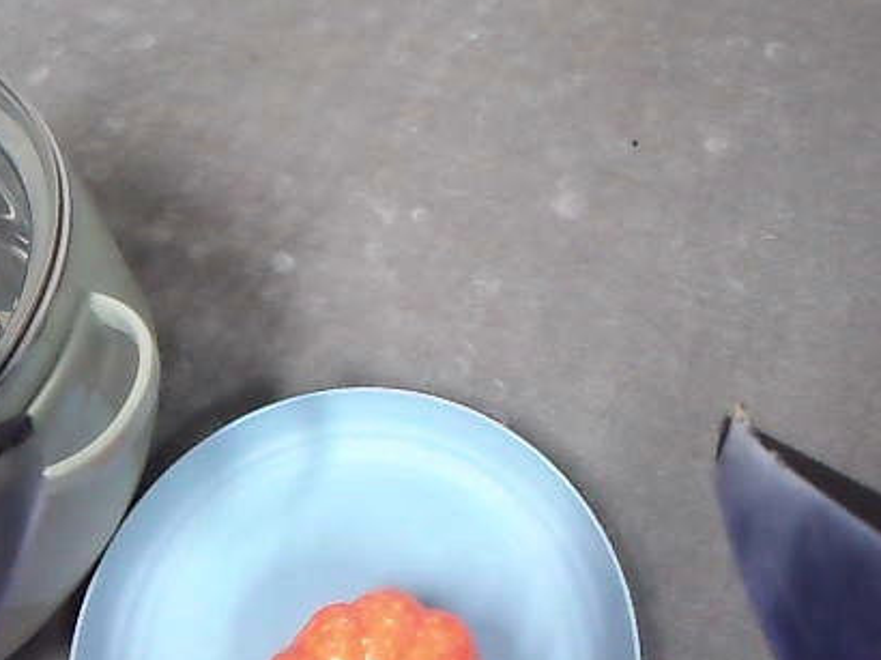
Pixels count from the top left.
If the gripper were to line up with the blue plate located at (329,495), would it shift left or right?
left

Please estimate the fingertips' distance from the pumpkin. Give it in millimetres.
199

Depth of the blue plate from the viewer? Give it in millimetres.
397

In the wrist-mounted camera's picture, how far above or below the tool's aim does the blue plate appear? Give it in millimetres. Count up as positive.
-163

